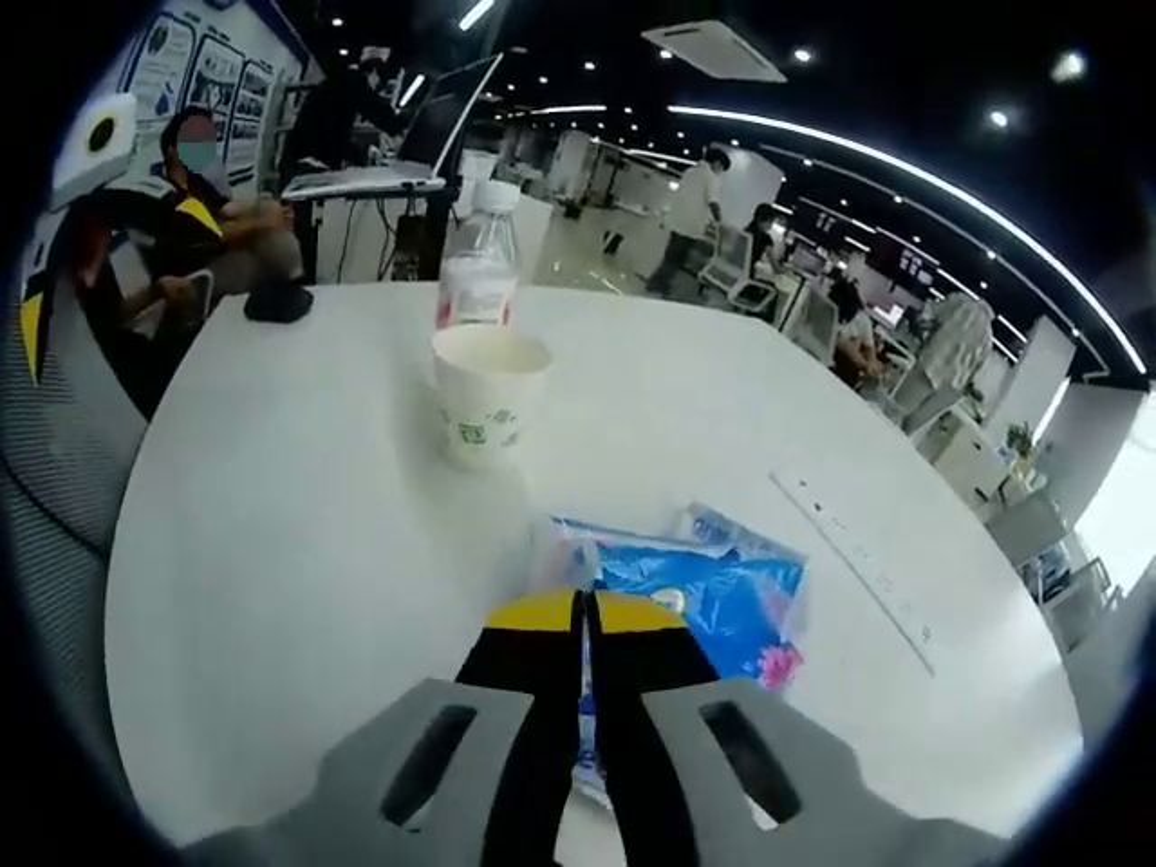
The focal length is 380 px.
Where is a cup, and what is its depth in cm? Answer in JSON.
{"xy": [508, 392], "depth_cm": 21.8}
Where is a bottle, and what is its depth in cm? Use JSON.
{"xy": [479, 266], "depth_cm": 24.0}
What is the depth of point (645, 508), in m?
0.275
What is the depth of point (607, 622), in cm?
9.0
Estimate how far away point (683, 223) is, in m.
3.112
